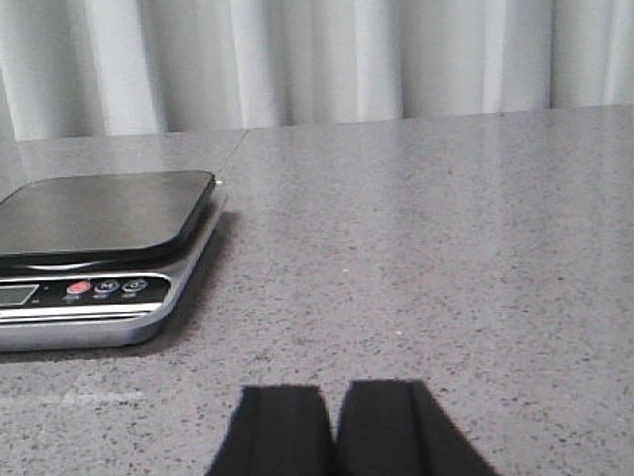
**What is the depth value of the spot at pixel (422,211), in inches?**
19.8 in.

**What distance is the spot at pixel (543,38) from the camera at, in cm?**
75.6 cm.

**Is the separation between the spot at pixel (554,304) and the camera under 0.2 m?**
No.

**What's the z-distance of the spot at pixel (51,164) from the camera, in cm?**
69.3 cm.

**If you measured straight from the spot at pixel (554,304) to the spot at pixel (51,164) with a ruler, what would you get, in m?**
0.512 m.

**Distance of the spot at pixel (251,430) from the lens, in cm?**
9.5 cm.

